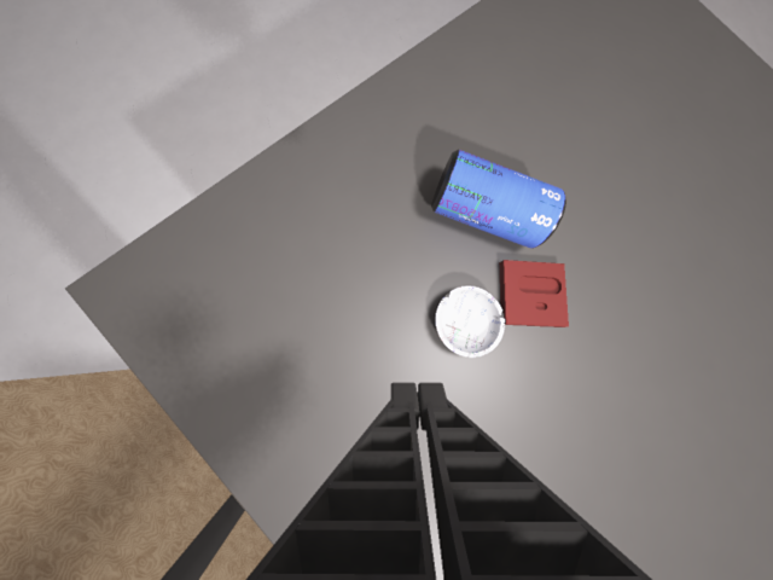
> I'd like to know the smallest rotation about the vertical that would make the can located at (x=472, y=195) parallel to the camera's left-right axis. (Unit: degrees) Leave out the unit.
19
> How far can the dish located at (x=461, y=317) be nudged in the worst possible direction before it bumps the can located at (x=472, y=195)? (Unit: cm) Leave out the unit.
6
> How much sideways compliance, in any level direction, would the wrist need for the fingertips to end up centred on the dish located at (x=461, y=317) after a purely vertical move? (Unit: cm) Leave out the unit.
10
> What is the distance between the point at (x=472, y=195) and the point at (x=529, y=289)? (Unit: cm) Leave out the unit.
13
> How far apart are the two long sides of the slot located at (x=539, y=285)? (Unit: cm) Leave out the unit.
2
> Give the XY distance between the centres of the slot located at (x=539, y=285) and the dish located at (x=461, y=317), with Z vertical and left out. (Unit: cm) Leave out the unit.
9
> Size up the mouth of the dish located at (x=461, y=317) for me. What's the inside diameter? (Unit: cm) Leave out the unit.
6
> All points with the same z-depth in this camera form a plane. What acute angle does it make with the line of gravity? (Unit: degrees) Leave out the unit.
78
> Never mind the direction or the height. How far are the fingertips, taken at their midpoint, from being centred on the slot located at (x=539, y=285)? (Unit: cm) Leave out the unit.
20
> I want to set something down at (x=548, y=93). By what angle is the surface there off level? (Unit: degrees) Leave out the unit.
0
